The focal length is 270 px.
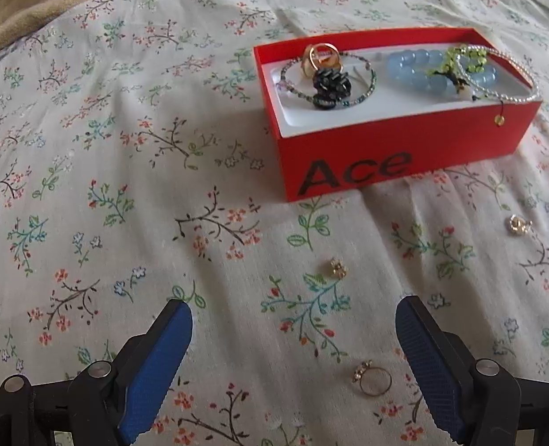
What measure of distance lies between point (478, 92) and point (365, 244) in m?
0.116

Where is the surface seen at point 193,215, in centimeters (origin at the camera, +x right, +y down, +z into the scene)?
(-5.1, -0.5, 20.0)

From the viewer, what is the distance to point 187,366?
0.158 meters

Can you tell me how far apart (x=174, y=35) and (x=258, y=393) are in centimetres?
38.1

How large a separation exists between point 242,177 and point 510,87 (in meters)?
0.195

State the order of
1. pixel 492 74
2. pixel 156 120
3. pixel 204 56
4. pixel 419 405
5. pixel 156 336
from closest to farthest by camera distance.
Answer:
pixel 156 336
pixel 419 405
pixel 492 74
pixel 156 120
pixel 204 56

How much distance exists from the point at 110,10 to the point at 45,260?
0.341 m

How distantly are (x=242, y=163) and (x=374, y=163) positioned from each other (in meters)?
0.089

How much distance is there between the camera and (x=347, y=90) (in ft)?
0.575

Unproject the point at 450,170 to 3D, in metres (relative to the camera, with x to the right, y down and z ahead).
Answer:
(0.118, -0.035, 0.196)

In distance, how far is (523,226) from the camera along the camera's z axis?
0.168 m

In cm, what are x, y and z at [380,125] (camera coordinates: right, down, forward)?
(5.3, -4.9, 15.3)

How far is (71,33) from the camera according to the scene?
32.5cm

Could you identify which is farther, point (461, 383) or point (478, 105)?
point (478, 105)

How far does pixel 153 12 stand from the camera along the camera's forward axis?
33.5cm

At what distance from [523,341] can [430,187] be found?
11.2cm

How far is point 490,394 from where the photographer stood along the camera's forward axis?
0.057 m

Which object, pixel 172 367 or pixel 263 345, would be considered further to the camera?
pixel 263 345

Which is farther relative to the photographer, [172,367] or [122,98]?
[122,98]

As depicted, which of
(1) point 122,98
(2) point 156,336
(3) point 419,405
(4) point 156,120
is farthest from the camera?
(1) point 122,98

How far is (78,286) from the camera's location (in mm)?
181

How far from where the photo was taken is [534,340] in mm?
129

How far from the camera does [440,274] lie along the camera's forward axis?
0.545 feet
